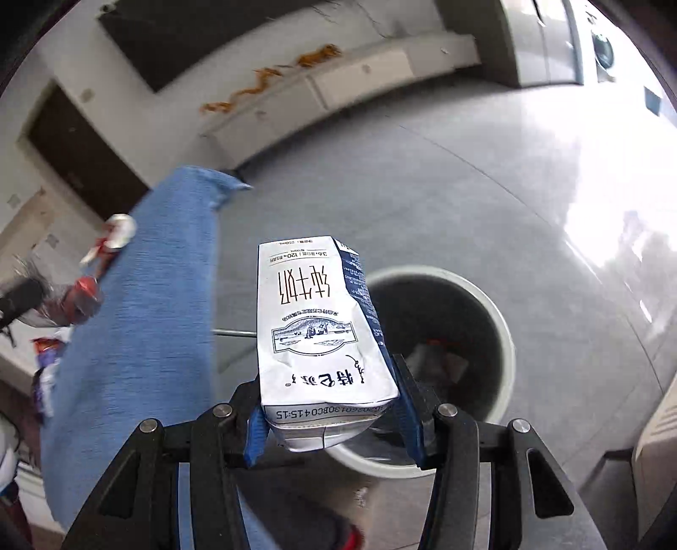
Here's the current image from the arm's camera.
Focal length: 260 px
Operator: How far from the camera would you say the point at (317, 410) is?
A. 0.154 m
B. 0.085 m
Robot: B
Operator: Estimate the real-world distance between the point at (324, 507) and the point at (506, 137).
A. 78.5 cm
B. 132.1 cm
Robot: B
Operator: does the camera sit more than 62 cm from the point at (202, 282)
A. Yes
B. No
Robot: B
